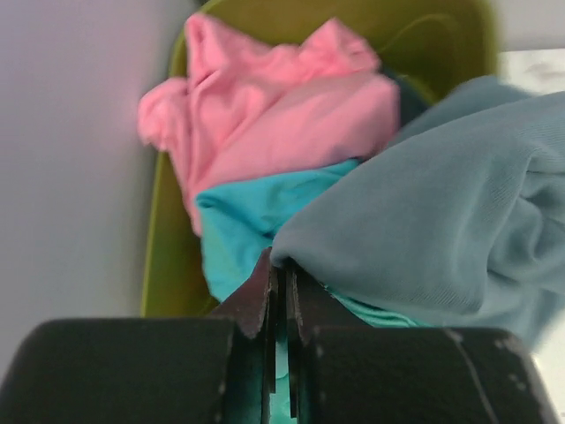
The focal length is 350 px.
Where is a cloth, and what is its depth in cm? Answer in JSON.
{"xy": [259, 109], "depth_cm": 32.0}
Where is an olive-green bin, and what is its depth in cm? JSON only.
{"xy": [438, 43], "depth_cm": 32.1}
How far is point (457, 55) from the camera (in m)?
0.307
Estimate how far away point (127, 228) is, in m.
0.301
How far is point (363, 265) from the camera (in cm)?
11.2
